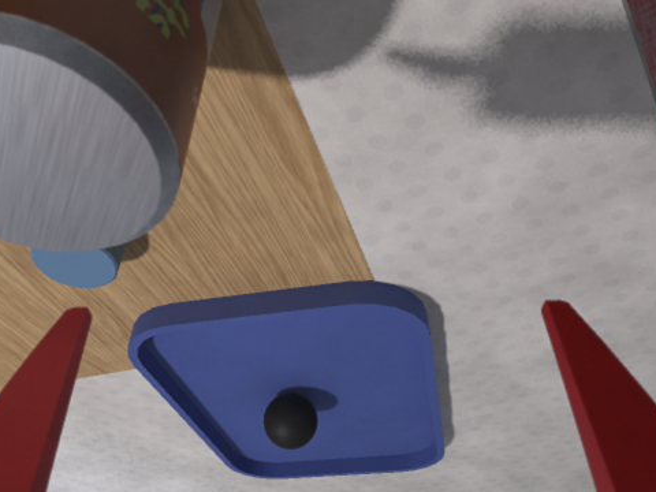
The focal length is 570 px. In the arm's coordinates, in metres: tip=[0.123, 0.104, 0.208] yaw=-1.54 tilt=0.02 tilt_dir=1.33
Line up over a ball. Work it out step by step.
Ball: pixel (290, 421)
Going straight down, the gripper lands at: (316, 21)
Offset right in the image: about -0.023 m
Offset up in the image: about -0.301 m
Image right, in the arm's axes = (cos(yaw), sin(yaw)) = (cos(-1.54), sin(-1.54)) = (0.031, -1.000)
Image up, in the arm's axes = (-sin(yaw), cos(yaw)) = (1.000, 0.031)
Move = offset right * image right + offset up * image up = -0.023 * (0.031, -1.000) + (-0.301) * (1.000, 0.031) = (-0.302, 0.014) m
Target = tip + move = (0.123, 0.104) + (-0.302, 0.014) = (-0.179, 0.118) m
Distance to move = sqrt((-0.302)^2 + 0.014^2) = 0.302 m
Lined up already (within 0.02 m)? 0.302 >= 0.02, so no
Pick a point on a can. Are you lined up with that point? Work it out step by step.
Can: pixel (43, 112)
Going straight down, the gripper lands at: (316, 21)
Offset right in the image: about -0.061 m
Offset up in the image: about 0.038 m (as if seen from straight overhead; perspective puts the point's pixel below the landing spot)
Image right, in the arm's axes = (cos(yaw), sin(yaw)) = (cos(-1.54), sin(-1.54)) = (0.031, -1.000)
Image up, in the arm's axes = (-sin(yaw), cos(yaw)) = (1.000, 0.031)
Move = offset right * image right + offset up * image up = -0.061 * (0.031, -1.000) + 0.038 * (1.000, 0.031) = (0.036, 0.062) m
Target = tip + move = (0.123, 0.104) + (0.036, 0.062) = (0.159, 0.166) m
Distance to move = sqrt(0.036^2 + 0.062^2) = 0.072 m
Lined up (within 0.02 m)? 0.072 >= 0.02, so no
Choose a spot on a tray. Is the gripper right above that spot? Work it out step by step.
Tray: pixel (308, 361)
Going straight down, the gripper lands at: (316, 21)
Offset right in the image: about -0.009 m
Offset up in the image: about -0.265 m
Image right, in the arm's axes = (cos(yaw), sin(yaw)) = (cos(-1.54), sin(-1.54)) = (0.031, -1.000)
Image up, in the arm's axes = (-sin(yaw), cos(yaw)) = (1.000, 0.031)
Move = offset right * image right + offset up * image up = -0.009 * (0.031, -1.000) + (-0.265) * (1.000, 0.031) = (-0.265, 0.001) m
Target = tip + move = (0.123, 0.104) + (-0.265, 0.001) = (-0.142, 0.105) m
Distance to move = sqrt((-0.265)^2 + 0.001^2) = 0.265 m
Lined up (within 0.02 m)? 0.265 >= 0.02, so no
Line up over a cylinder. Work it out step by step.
Cylinder: pixel (79, 265)
Going straight down, the gripper lands at: (316, 21)
Offset right in the image: about -0.130 m
Offset up in the image: about -0.124 m
Image right, in the arm's axes = (cos(yaw), sin(yaw)) = (cos(-1.54), sin(-1.54)) = (0.031, -1.000)
Image up, in the arm's axes = (-sin(yaw), cos(yaw)) = (1.000, 0.031)
Move = offset right * image right + offset up * image up = -0.130 * (0.031, -1.000) + (-0.124) * (1.000, 0.031) = (-0.128, 0.126) m
Target = tip + move = (0.123, 0.104) + (-0.128, 0.126) = (-0.005, 0.230) m
Distance to move = sqrt((-0.128)^2 + 0.126^2) = 0.180 m
Lined up already (within 0.02 m)? 0.180 >= 0.02, so no
